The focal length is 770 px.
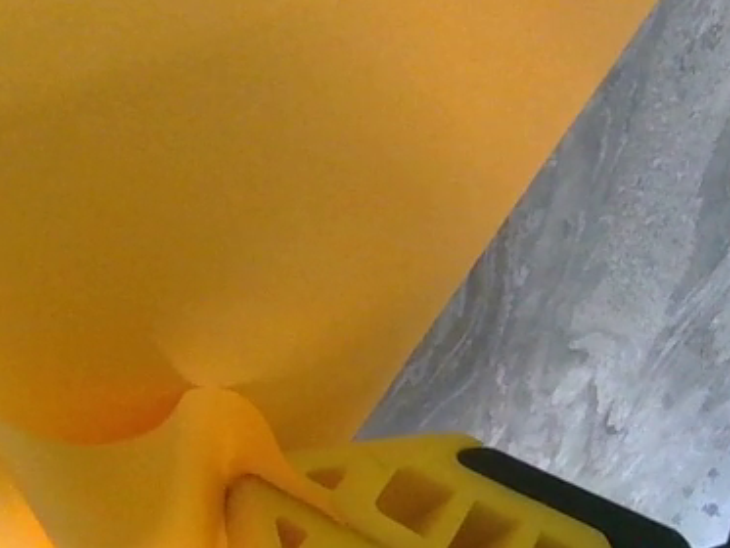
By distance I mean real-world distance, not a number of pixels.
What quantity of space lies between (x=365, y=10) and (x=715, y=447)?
553 mm

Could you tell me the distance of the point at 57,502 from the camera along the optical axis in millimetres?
98

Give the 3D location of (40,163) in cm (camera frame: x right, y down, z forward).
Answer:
(-3.2, -1.1, 7.5)

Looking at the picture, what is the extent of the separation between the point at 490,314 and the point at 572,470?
157 millimetres

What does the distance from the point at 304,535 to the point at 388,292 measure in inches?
1.68

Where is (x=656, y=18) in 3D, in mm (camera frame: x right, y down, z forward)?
(55, -48, 152)

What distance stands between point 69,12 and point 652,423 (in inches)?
13.51

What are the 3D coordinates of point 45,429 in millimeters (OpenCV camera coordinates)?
(-40, 20, 93)

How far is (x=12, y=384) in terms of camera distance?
8.6 cm

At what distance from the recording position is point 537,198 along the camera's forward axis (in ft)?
0.513

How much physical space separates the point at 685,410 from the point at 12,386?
379 millimetres

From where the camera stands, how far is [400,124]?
0.111 m

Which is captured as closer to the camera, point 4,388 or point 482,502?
point 4,388

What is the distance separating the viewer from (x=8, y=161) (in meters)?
0.072

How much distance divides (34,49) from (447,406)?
13.3 cm

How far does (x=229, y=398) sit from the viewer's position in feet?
0.381

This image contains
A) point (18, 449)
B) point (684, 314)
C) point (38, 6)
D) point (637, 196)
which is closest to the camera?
point (38, 6)

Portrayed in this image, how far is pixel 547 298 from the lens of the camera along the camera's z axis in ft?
0.617

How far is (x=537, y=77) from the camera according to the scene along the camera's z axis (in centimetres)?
12.8

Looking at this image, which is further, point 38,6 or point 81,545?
point 81,545

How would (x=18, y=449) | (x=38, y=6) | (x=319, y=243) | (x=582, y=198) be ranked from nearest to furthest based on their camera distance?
(x=38, y=6)
(x=18, y=449)
(x=319, y=243)
(x=582, y=198)

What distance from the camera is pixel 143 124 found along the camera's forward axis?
0.081 metres

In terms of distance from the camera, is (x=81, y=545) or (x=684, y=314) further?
(x=684, y=314)
